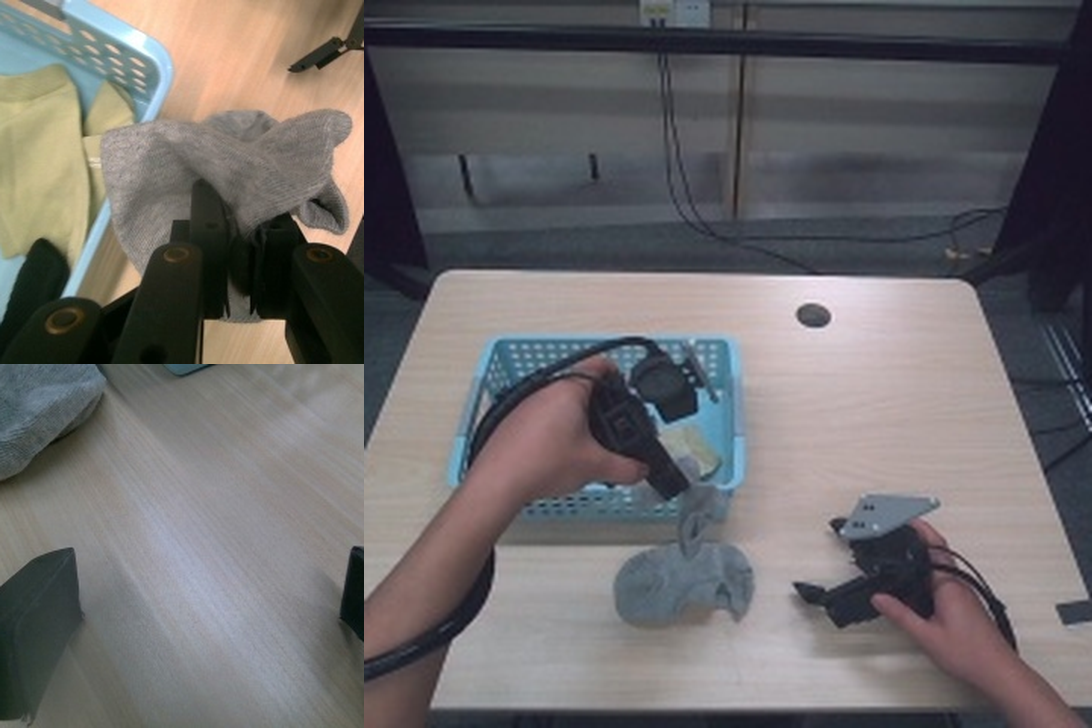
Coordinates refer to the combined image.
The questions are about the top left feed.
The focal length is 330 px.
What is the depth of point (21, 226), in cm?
23.3
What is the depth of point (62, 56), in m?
0.234
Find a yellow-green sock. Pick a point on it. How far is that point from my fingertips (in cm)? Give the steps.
Where the fingertips would meet: at (226, 203), depth ≈ 11.4 cm
Yellow-green sock: at (20, 152), depth ≈ 22.9 cm
Forward = object depth - fingertip depth = 22.9 - 11.4 = 11.5 cm
Right of the fingertips ≈ -13.4 cm
Down from the fingertips ≈ -2.8 cm
Total distance = √(forward² + right² + down²) = √(11.5² + (-13.4)² + (-2.8)²) = 17.9 cm
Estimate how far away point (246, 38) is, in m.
0.263
